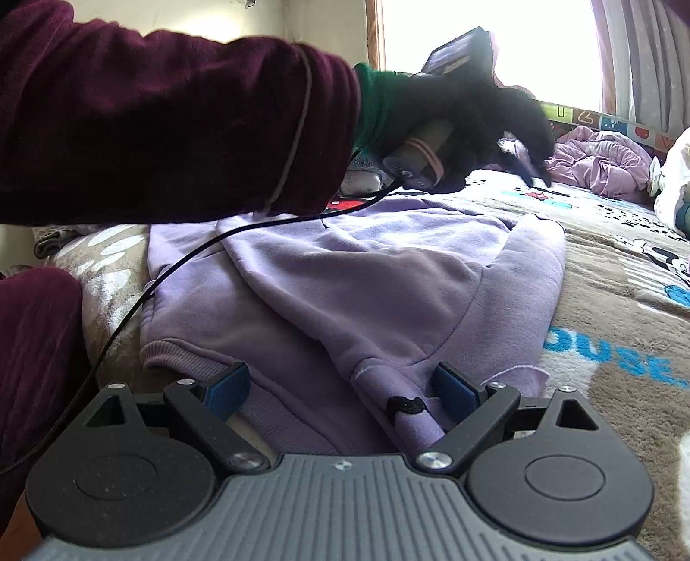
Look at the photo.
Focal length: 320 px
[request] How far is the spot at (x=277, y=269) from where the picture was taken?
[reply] 0.223m
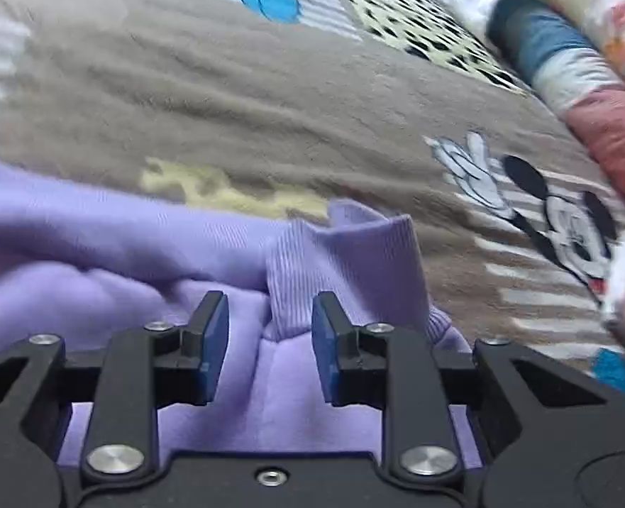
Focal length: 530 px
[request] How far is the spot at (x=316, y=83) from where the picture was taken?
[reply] 0.391m
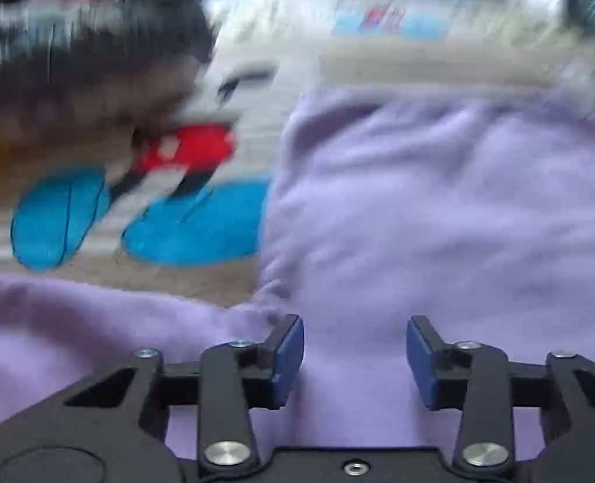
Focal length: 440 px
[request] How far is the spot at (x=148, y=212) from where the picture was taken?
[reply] 0.257m
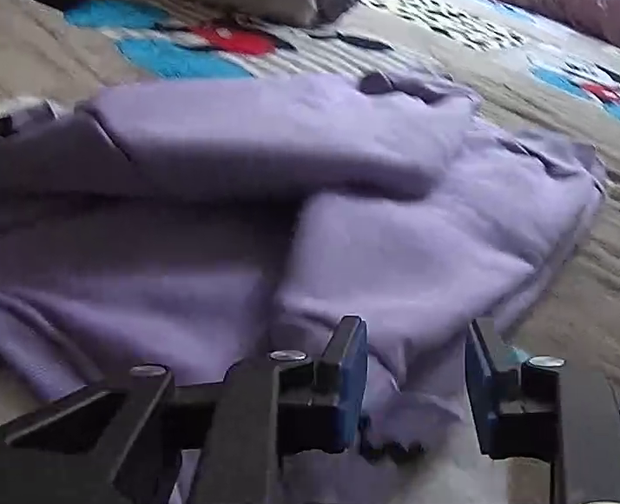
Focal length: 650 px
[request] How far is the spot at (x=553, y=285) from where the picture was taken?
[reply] 0.328m
